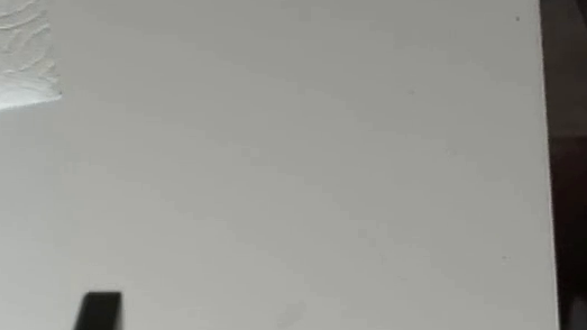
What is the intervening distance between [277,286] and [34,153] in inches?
4.61

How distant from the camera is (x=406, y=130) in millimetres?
355

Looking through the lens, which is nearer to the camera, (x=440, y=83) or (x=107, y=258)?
(x=107, y=258)

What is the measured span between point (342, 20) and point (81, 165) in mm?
128

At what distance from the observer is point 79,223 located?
33.3 centimetres

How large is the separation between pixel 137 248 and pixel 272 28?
11.2 centimetres

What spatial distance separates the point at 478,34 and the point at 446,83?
0.026m

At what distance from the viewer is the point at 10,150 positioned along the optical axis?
1.113 feet

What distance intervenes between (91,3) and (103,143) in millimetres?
64

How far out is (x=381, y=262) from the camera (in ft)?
1.110

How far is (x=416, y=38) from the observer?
0.366 m

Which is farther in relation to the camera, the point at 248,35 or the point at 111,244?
the point at 248,35

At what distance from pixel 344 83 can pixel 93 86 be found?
0.350ft

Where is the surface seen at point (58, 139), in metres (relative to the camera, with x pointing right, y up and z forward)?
(-0.100, 0.011, 0.342)

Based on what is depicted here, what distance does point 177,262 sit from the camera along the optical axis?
0.332 metres

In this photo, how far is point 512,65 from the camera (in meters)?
0.365

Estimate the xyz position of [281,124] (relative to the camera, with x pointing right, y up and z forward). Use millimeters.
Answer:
(-6, 17, 351)

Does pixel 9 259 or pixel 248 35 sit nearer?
pixel 9 259

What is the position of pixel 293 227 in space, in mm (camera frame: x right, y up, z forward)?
(0, -26, 340)

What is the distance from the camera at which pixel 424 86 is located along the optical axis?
36.0 cm

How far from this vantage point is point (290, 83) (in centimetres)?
35.7
